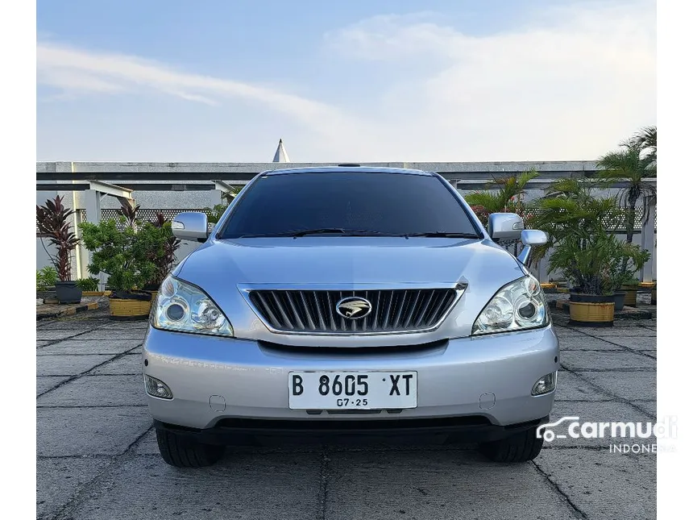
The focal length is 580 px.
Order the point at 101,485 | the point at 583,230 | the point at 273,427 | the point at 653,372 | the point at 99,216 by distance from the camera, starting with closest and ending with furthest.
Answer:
the point at 273,427 < the point at 101,485 < the point at 653,372 < the point at 583,230 < the point at 99,216

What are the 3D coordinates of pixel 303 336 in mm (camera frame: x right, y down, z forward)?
(-161, 285, 2154)

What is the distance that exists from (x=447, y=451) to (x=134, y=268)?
7238 mm

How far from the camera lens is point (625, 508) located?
2301mm

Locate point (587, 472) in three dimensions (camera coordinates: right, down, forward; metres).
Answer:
(1.12, 0.98, 2.68)

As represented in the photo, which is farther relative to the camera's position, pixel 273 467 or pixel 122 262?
pixel 122 262

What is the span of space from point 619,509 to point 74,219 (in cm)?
1580

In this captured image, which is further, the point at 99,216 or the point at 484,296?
the point at 99,216

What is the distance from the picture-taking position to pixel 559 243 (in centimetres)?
895

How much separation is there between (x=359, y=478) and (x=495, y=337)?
3.04 ft

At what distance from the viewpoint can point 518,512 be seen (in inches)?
88.7

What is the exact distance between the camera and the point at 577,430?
3322mm

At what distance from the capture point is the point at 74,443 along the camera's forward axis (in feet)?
10.3

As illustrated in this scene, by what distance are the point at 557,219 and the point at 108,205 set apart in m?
13.3

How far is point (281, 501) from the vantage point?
7.73 ft

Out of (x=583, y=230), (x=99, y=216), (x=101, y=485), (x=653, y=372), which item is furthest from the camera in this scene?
(x=99, y=216)

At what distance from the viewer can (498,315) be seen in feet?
7.60

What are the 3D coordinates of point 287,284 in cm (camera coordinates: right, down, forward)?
(-23, 10, 224)

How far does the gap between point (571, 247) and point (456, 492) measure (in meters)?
6.57

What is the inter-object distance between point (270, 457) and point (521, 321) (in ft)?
4.64

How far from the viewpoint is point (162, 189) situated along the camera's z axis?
14.6m

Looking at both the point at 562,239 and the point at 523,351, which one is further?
the point at 562,239

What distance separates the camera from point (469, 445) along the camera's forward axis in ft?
10.0
